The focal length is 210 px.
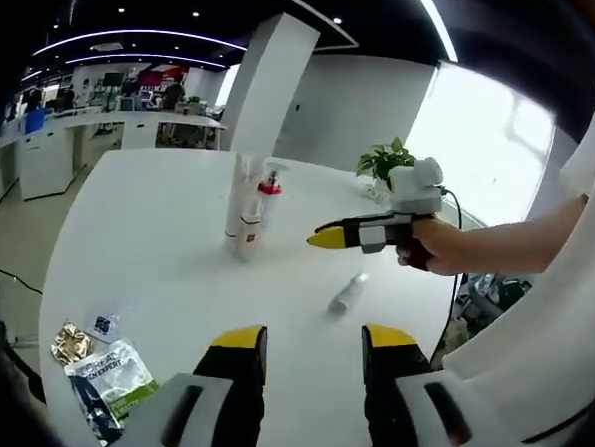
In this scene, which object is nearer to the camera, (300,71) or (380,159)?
(380,159)

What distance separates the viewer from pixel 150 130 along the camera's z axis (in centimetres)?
160.7

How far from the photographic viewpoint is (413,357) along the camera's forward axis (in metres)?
0.064

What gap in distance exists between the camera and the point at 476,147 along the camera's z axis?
1597 mm

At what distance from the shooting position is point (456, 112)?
168.8 cm

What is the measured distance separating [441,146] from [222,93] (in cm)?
533.0

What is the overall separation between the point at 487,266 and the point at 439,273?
72 millimetres

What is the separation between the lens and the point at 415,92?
6.522 feet

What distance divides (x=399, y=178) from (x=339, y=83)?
3320 mm

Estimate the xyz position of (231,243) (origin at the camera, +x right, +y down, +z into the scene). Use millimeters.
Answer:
(-120, 36, 370)

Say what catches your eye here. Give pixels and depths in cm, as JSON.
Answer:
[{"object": "white counter", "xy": [163, 228], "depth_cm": 36.1}]

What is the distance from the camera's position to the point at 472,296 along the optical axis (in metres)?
1.053

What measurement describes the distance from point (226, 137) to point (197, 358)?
2.881 metres

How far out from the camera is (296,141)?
342.1cm

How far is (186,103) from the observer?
8.153ft

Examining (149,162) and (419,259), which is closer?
(419,259)

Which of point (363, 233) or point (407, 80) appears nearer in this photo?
point (363, 233)

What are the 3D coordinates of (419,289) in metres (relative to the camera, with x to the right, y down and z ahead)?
(0.309, 0.167, 0.454)
